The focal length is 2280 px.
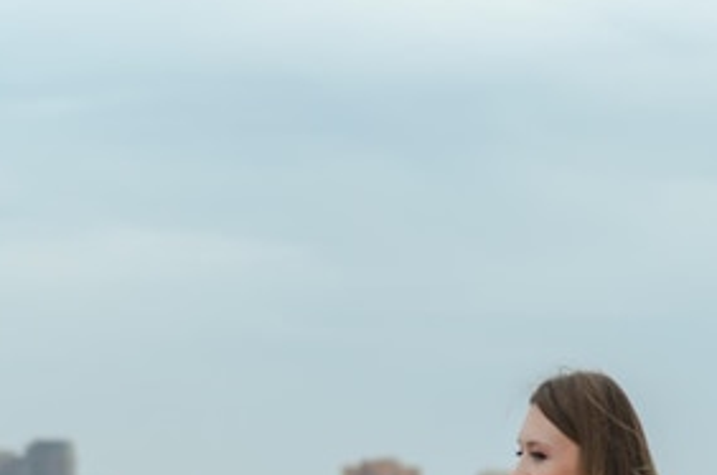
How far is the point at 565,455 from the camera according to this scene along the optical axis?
374cm

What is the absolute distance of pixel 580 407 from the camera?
12.2ft

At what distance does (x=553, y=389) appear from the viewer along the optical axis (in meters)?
3.78

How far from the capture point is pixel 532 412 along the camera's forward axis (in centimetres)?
381

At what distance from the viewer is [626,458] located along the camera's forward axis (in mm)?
3705

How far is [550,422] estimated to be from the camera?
3762mm

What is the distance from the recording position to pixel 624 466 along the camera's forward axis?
3703 millimetres
